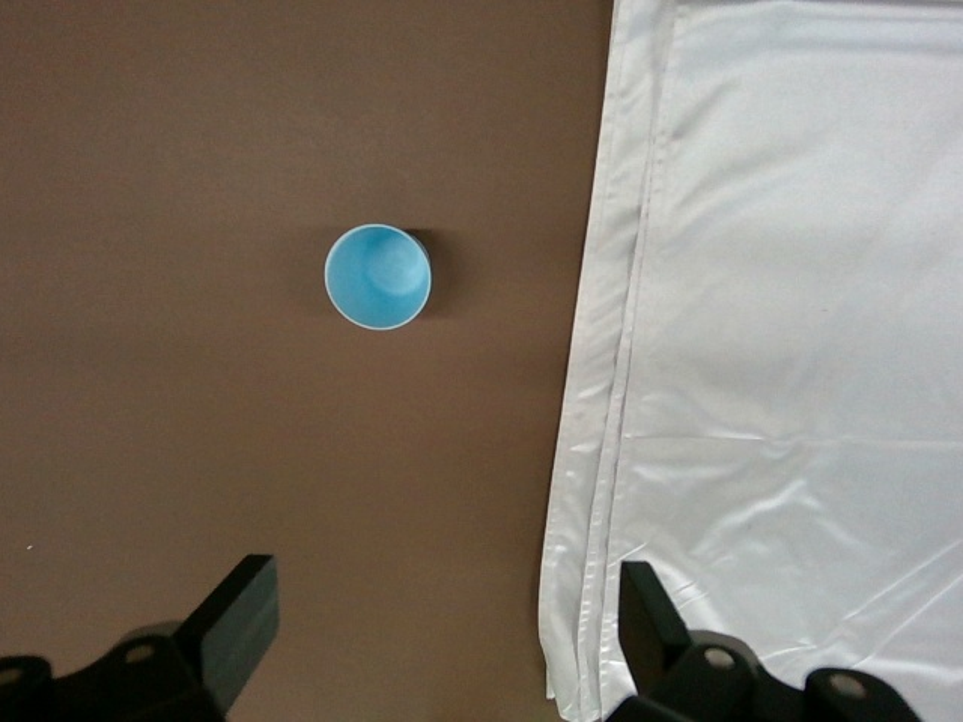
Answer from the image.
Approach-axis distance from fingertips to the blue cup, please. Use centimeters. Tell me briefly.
About 34.2 centimeters.
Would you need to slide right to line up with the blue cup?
No
